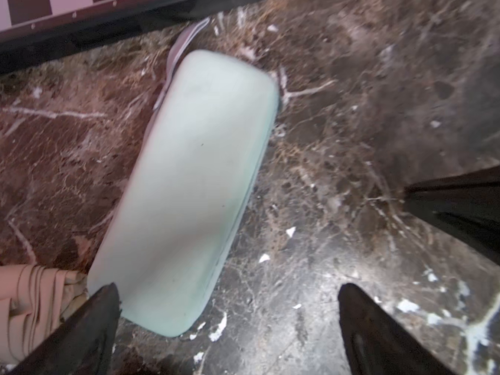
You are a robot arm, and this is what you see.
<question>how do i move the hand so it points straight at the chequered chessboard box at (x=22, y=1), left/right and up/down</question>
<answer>16.1 cm to the left, 10.0 cm up</answer>
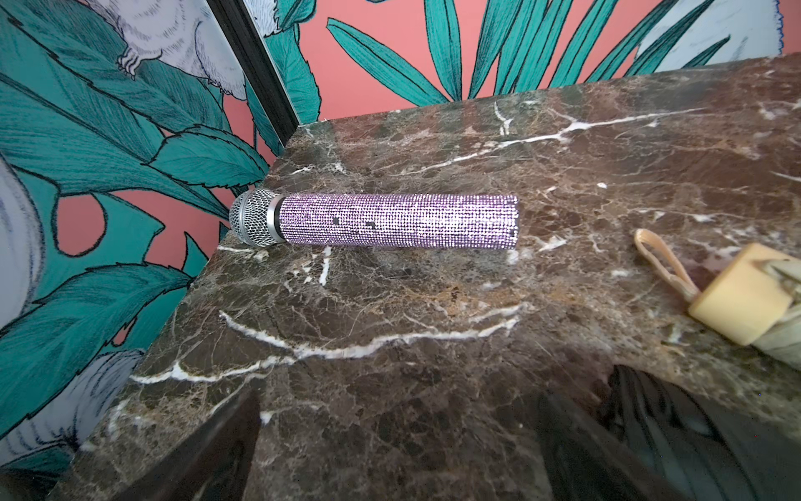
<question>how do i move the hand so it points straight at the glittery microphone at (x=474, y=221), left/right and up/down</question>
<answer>5.4 cm to the right, 1.5 cm up</answer>
